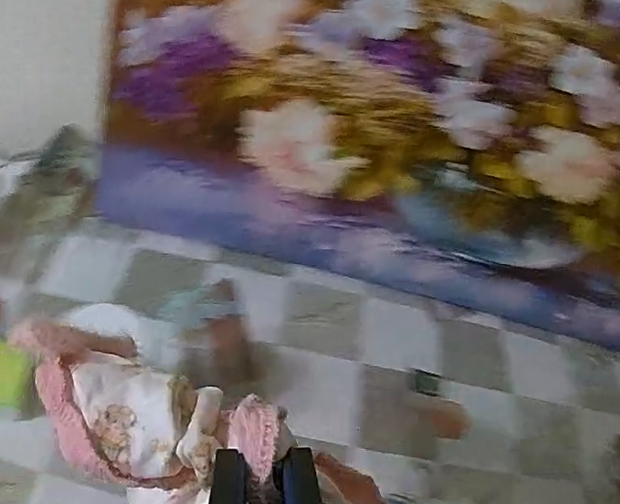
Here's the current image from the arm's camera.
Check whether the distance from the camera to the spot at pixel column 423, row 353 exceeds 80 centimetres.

no

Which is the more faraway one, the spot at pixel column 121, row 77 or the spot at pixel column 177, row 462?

the spot at pixel column 121, row 77

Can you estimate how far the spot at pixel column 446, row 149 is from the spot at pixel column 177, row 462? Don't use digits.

thirty-two centimetres

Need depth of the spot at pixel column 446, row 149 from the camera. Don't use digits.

thirty-nine centimetres

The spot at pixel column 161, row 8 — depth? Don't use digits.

thirty-five centimetres

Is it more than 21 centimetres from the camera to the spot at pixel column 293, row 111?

yes

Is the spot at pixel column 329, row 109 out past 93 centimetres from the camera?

no

